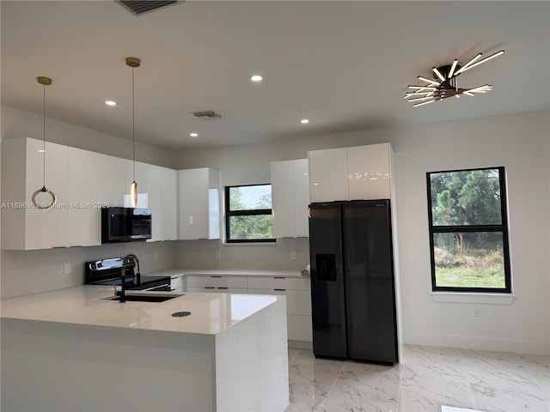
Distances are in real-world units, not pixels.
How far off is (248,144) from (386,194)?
2253 millimetres

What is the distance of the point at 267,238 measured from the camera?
538 cm

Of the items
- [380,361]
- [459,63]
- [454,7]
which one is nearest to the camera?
[454,7]

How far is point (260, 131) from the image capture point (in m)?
4.79

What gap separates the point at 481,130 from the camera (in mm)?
4445

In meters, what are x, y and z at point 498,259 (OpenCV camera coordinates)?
(2.71, 0.65, 4.46)

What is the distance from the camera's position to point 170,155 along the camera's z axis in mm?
5883

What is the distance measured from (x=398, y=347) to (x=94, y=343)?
10.0ft

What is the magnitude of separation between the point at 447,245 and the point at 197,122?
3.45 m

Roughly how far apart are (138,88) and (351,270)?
2.86 meters

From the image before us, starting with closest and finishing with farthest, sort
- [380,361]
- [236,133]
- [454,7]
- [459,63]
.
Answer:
[454,7], [459,63], [380,361], [236,133]

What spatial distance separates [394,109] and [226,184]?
8.81ft

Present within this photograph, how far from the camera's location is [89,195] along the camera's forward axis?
390cm

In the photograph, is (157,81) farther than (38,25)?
Yes

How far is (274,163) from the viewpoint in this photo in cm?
500

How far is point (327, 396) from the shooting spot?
3.29 meters

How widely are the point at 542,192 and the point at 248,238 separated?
3.77 m

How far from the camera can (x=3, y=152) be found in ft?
11.1

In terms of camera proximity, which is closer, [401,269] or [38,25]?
[38,25]

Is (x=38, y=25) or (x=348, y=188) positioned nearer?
(x=38, y=25)

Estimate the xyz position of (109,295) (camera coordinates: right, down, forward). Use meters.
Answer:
(-1.52, 0.83, 3.37)

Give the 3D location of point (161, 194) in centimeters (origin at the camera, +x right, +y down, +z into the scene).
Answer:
(-159, -16, 511)

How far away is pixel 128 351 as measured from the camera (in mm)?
2314
